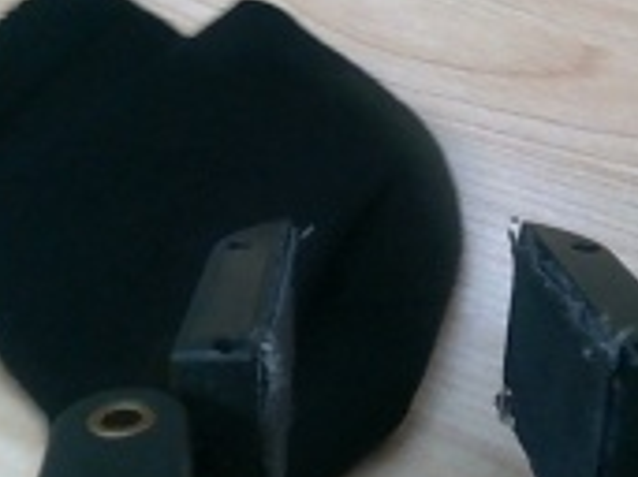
- How far is the spot at [367, 106] from where the picture was taken in metres?
- 0.171 metres
- I want to know how far the spot at [136, 270] is from the camera. Answer in metres.
- 0.166 metres
- In this picture, how far from the camera is the spot at [113, 199] in metres?
- 0.174 metres
- At what distance from the camera does the spot at [464, 102] appear in metres?
- 0.172 metres
- What's the depth of the spot at [72, 292] in this frame in metres?
- 0.167 metres
